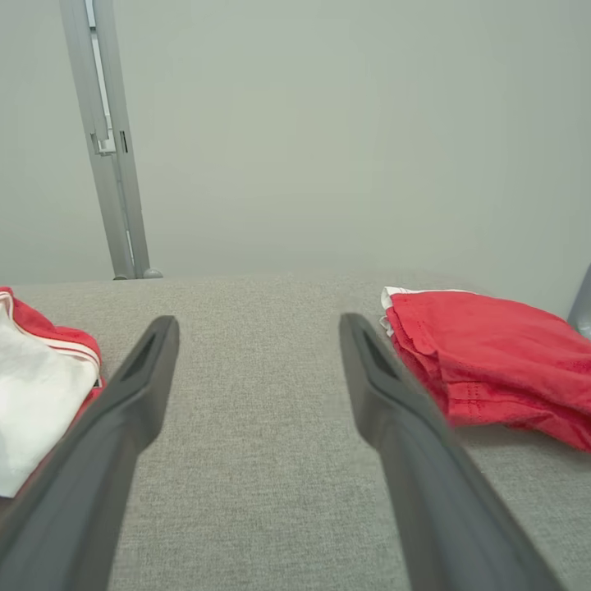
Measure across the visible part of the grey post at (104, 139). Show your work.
Actual size: about 7.3 cm
Edges: (86, 143), (129, 135)
Apparent size = sqrt((129 - 86)^2 + (143 - 135)^2) = 44 px
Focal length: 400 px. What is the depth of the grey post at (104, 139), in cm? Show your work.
Depth = focal length * actual size / apparent size = 400 * 7.3 / 44 = 66.4 cm
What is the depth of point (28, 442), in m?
0.19
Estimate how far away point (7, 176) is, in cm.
66.8
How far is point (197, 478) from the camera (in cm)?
22.9
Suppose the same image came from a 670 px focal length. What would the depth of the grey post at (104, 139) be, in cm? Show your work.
Depth = focal length * actual size / apparent size = 670 * 7.3 / 44 = 111.2 cm
